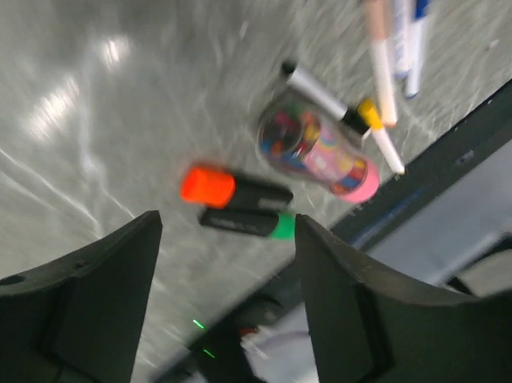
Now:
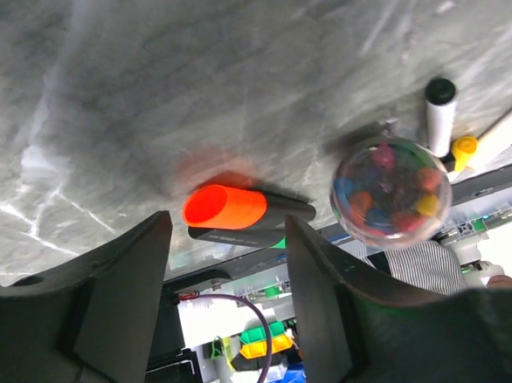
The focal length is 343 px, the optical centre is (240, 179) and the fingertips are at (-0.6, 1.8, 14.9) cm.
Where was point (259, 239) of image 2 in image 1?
[256, 223]
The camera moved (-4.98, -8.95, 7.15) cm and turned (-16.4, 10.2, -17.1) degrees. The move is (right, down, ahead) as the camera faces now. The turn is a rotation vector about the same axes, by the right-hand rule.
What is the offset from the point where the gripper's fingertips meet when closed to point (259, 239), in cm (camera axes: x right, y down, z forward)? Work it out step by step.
In image 1: (256, 223)
Lens distortion: small
Without the rotation = (256, 223) rotated by (16.4, -10.2, 17.1) degrees = (196, 119)
Disparity in y = 119 - 239 = -120 px
Pixels from centre = 119 - 179 = -60 px
Depth = (focal length × move down - pixels from centre × move ahead) / disparity = (343 × (-8.95) - (-60) × 7.15) / (-120) = (-3069.85 - (-429)) / (-120) = -2640.85 / (-120) = 22.0 cm
Right of the camera = (x - centre x) × depth / focal length = (259 - 240) × 22.0 / 343 = 1.2 cm
Down from the camera = (y - centre y) × depth / focal length = (239 - 179) × 22.0 / 343 = 3.8 cm
From the fingertips = (right, down, depth) - fingertips = (1.2, 3.8, 22.0) - (-0.6, 1.8, 14.9) = (1.8, 2.0, 7.1) cm
Would the fingertips close on that exact spot? no
